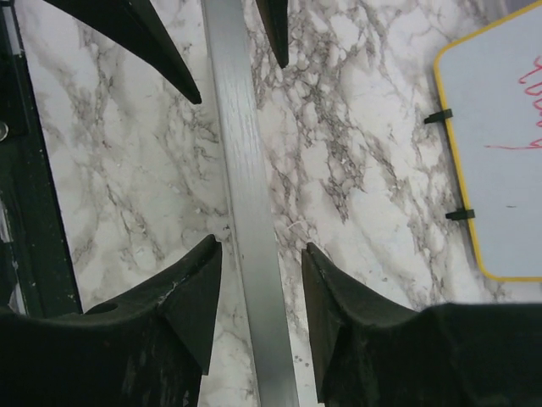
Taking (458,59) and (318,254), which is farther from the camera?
(458,59)

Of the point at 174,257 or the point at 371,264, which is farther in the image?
the point at 371,264

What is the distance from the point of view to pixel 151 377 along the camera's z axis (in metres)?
0.070

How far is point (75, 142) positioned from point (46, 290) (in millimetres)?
200

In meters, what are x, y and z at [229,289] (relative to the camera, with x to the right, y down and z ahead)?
(-0.061, 0.116, 0.461)

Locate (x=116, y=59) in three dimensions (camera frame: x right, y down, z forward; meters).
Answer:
(-0.221, -0.205, 0.461)

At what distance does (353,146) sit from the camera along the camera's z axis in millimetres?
497

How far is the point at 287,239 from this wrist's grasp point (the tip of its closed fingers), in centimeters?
32.9

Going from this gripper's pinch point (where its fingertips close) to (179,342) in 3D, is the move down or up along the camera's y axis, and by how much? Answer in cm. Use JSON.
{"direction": "down", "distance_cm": 1.9}

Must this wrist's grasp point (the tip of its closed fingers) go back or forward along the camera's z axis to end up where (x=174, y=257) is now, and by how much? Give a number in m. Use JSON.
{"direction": "forward", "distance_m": 0.306}

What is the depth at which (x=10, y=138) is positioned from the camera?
1.430ft

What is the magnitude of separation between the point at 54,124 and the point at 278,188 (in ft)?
1.042

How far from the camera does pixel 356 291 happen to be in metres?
0.089

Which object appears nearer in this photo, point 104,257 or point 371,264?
point 104,257

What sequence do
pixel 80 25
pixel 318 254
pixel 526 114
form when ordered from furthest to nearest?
pixel 80 25 > pixel 526 114 > pixel 318 254

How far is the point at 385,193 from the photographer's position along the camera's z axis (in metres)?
0.499

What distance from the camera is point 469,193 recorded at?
0.483 metres

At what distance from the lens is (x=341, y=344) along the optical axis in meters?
0.067

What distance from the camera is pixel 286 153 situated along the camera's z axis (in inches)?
19.03

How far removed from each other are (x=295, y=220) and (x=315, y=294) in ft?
1.241

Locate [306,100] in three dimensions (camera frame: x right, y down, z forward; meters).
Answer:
(0.049, -0.156, 0.492)

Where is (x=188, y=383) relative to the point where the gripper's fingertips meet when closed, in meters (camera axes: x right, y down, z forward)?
(-0.020, 0.034, -0.049)

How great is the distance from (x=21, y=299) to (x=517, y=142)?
0.683m

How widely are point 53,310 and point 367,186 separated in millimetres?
466

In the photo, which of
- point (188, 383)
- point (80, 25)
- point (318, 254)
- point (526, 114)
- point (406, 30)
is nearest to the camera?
point (188, 383)

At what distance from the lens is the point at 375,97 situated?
1.661ft

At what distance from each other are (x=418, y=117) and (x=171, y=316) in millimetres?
525
